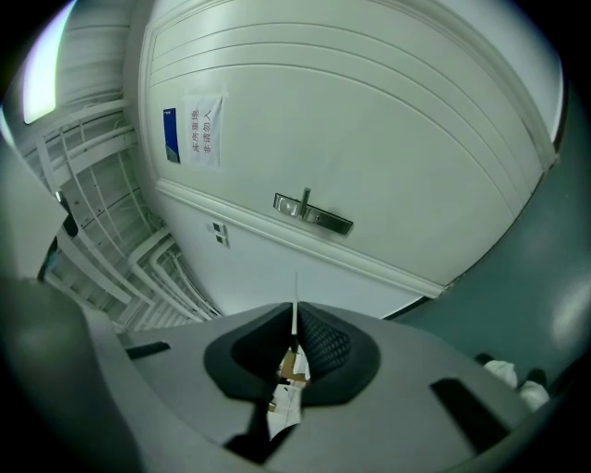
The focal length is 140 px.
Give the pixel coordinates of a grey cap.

Not in this picture.

I'd like the distance from the camera to the door located at (389, 139). Measure in mm. A rough figure will do. Don't use digits.

Three hundred fourteen millimetres.

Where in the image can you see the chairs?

Not in the image.

